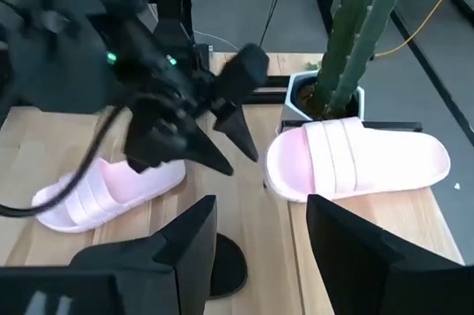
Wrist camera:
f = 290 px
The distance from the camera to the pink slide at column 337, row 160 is 13 in.
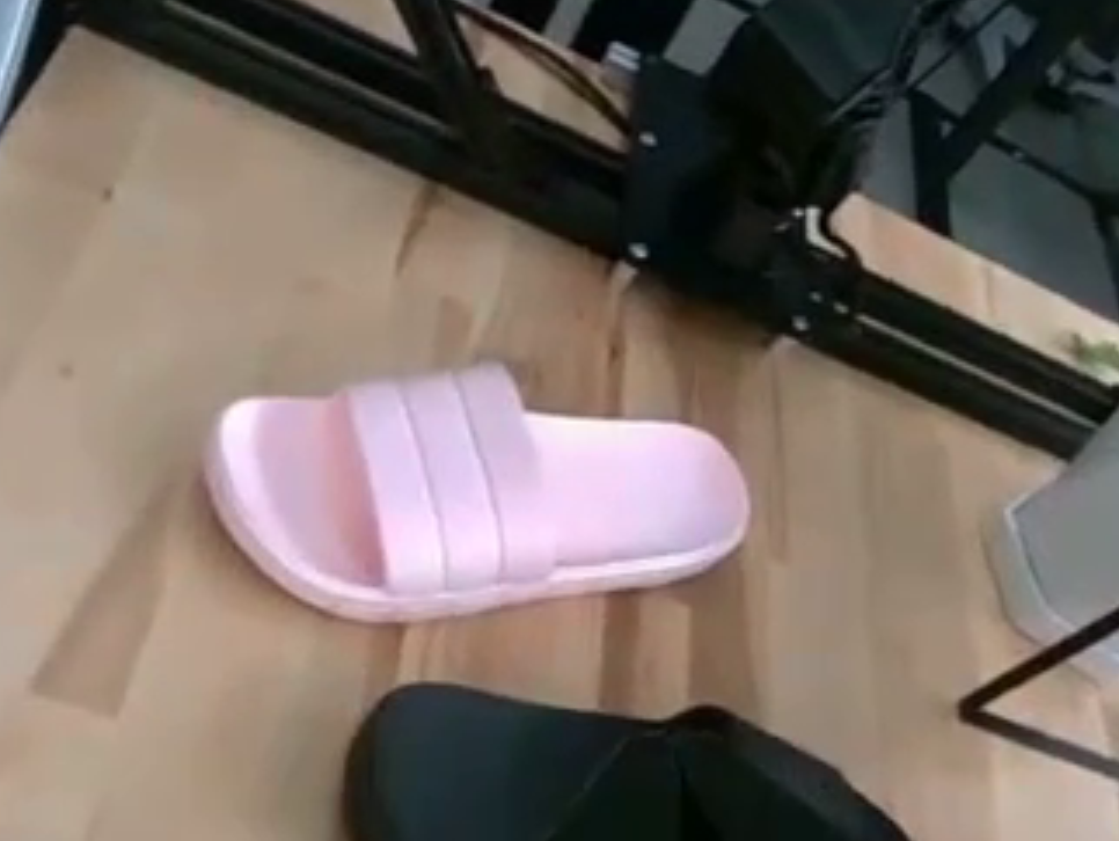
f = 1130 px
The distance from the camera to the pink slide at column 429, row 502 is 17 in.
